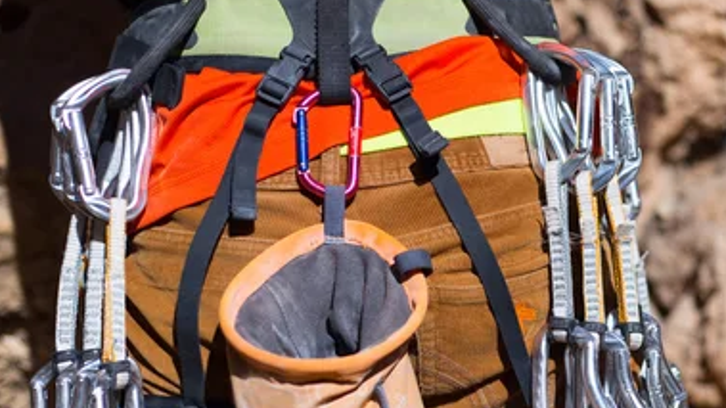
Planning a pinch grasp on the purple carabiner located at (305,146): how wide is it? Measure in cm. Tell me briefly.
Somewhere near 4.1 centimetres.
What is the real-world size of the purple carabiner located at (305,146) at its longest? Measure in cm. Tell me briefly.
Roughly 7.2 centimetres.
